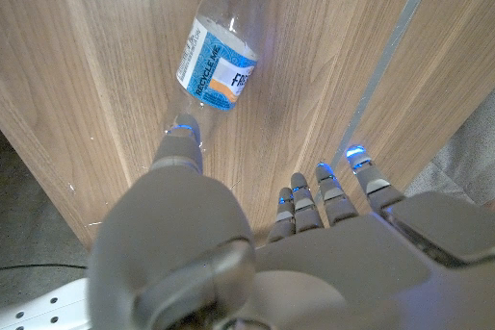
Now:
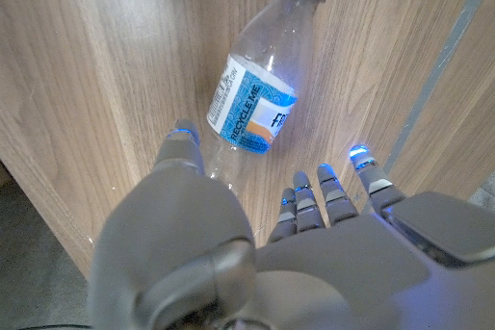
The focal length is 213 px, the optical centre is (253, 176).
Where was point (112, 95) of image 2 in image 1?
[87, 47]
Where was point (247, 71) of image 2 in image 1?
[209, 32]
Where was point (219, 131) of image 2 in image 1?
[185, 86]
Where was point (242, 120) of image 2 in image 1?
[205, 77]
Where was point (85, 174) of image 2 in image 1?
[64, 122]
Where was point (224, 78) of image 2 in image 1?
[190, 37]
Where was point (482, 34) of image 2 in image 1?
[431, 16]
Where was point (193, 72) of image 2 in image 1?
[164, 30]
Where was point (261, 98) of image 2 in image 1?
[221, 58]
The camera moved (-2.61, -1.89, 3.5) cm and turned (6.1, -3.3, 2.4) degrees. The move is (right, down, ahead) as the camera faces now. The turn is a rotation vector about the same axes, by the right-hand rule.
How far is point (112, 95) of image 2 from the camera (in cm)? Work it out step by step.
In image 1: (87, 47)
Lens distortion: small, but non-square pixels can throw off triangulation
Depth by eye: about 19.4 cm
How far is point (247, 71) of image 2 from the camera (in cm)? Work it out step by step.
In image 1: (209, 32)
Lens distortion: small, but non-square pixels can throw off triangulation
Depth by eye: about 15.3 cm
